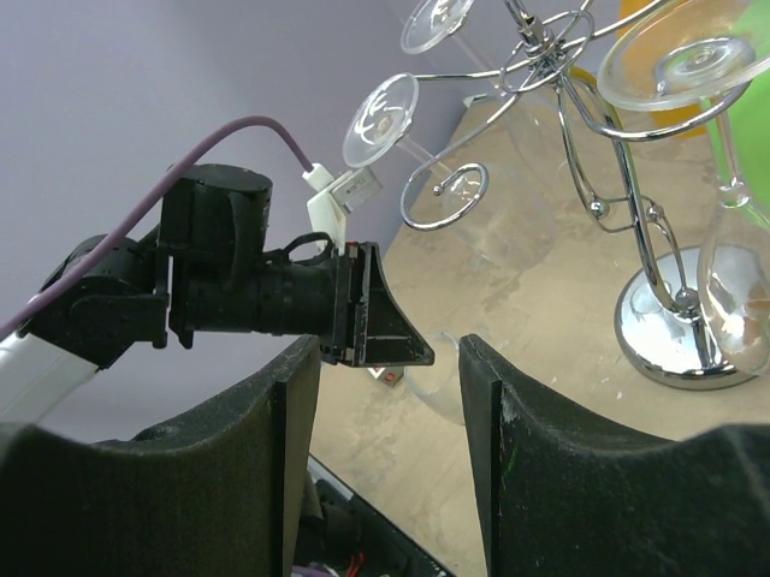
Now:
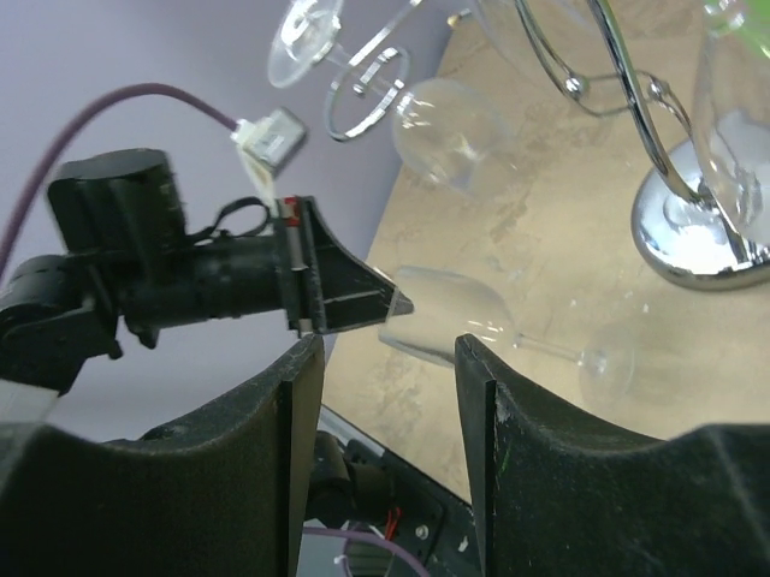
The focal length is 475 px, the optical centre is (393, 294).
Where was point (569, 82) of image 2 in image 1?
[594, 204]
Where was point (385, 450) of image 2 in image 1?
[354, 494]
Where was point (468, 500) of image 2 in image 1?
[433, 553]
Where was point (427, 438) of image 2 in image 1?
[399, 487]
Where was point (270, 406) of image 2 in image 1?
on the gripper
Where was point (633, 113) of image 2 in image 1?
[636, 231]
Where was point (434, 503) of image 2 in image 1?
[400, 552]
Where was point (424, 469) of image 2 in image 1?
[392, 518]
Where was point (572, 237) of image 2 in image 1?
[559, 319]
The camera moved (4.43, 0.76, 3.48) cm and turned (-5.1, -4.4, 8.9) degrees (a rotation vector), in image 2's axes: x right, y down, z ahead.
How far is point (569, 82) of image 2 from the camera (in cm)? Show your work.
Match in image 1: (594, 204)
Lens distortion: small
Without the rotation = (594, 204) rotated by (5.1, 4.4, -8.9) degrees = (623, 120)
Disparity in x = 623 - 569 = 54 px
Pixels from centre = 623 - 393 = 230 px
Depth = (focal length * move right - pixels from centre * move ahead) / disparity = (475 * 4.43 - 230 * 3.48) / 54 = (2104.25 - 800.4) / 54 = 1303.85 / 54 = 24.1 cm
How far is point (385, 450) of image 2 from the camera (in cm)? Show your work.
Match in image 1: (354, 494)
Lens distortion: small
Without the rotation = (354, 494) rotated by (5.1, 4.4, -8.9) degrees = (418, 447)
Disparity in x = 418 - 385 = 33 px
Pixels from centre = 418 - 393 = 25 px
Depth = (focal length * move right - pixels from centre * move ahead) / disparity = (475 * 4.43 - 25 * 3.48) / 33 = (2104.25 - 87) / 33 = 2017.25 / 33 = 61.1 cm
